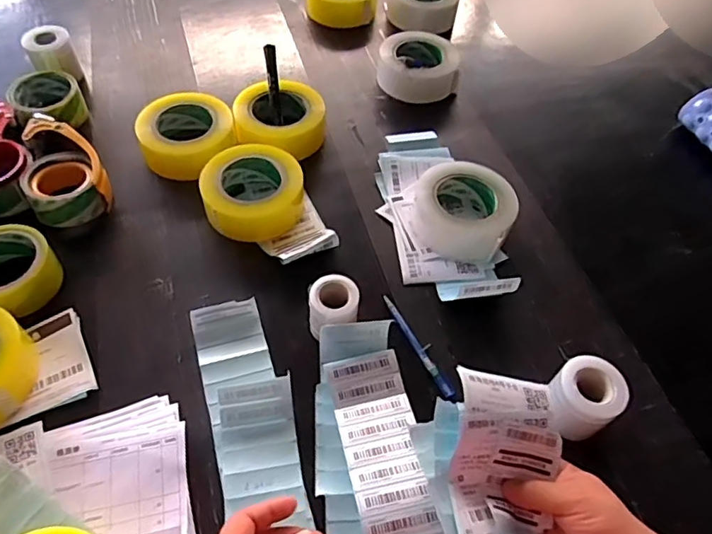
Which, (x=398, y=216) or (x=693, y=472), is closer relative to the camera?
(x=693, y=472)

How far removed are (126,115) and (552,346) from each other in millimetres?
654

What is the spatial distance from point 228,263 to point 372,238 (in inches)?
6.98

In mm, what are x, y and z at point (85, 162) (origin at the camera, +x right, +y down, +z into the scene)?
(-328, -127, 662)

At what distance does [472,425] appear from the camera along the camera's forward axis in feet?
1.482

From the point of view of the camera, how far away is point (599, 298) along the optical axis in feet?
2.106

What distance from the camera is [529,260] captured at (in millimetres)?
671

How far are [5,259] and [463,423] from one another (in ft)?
1.739

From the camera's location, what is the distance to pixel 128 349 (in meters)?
0.571

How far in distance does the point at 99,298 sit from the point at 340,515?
34.7cm

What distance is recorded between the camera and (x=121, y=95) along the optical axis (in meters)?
0.811

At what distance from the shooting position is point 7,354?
20.34 inches

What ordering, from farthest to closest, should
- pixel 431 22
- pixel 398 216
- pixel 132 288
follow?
1. pixel 431 22
2. pixel 398 216
3. pixel 132 288

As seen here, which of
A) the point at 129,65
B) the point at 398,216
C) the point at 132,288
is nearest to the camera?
the point at 132,288

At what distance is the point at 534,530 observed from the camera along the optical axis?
472 millimetres

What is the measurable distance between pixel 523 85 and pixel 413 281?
399mm

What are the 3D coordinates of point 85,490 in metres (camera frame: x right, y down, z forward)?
(-0.242, 0.200, 0.488)

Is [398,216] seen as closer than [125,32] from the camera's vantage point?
Yes

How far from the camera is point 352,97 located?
82.8 centimetres

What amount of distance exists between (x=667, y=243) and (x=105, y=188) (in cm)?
69.6

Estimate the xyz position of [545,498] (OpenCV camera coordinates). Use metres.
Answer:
(0.155, 0.190, 0.452)

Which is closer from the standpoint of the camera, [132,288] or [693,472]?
[693,472]

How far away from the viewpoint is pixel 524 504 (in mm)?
461
